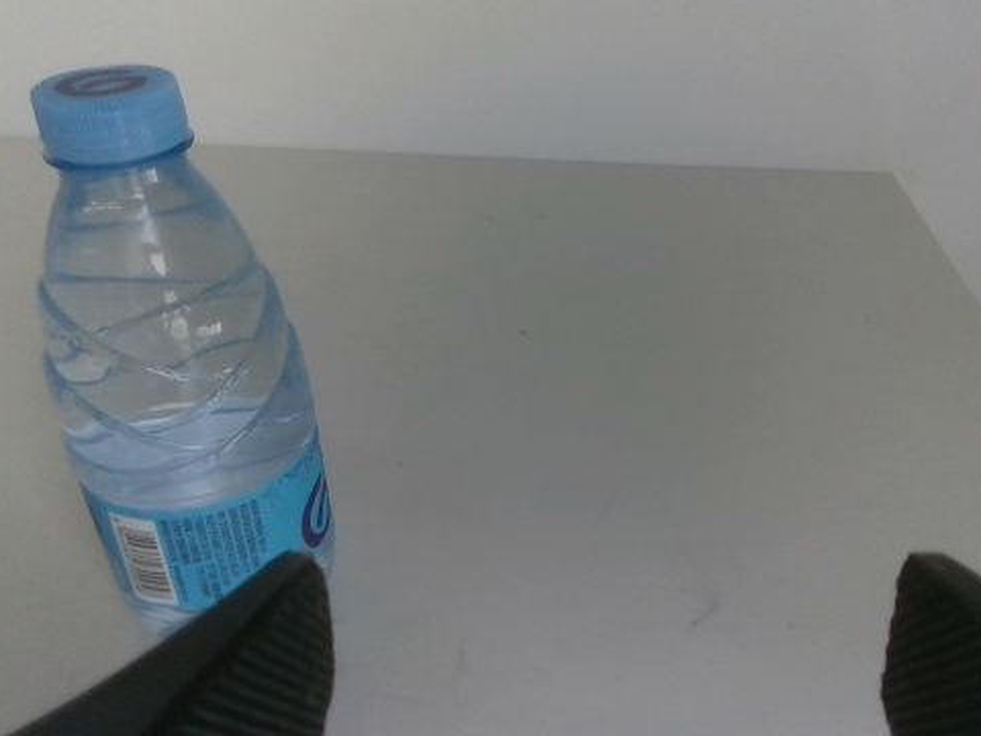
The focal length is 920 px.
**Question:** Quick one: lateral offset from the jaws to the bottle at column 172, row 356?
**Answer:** Left by 4.0 inches

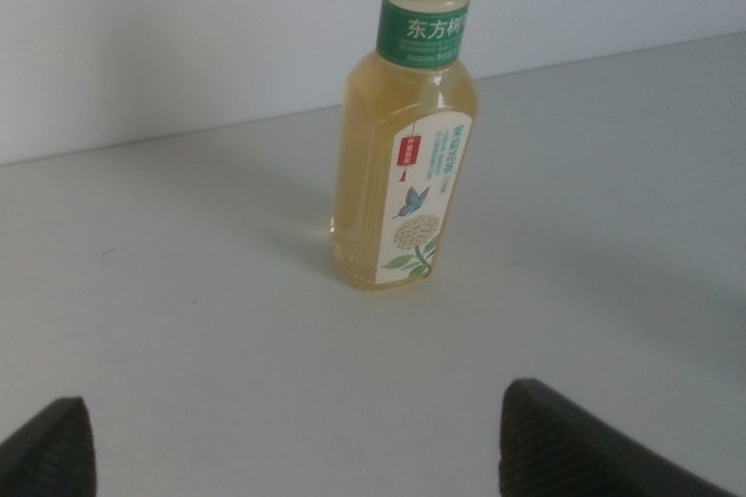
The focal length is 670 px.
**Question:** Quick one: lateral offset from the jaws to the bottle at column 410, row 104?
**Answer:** Right by 2.3 inches

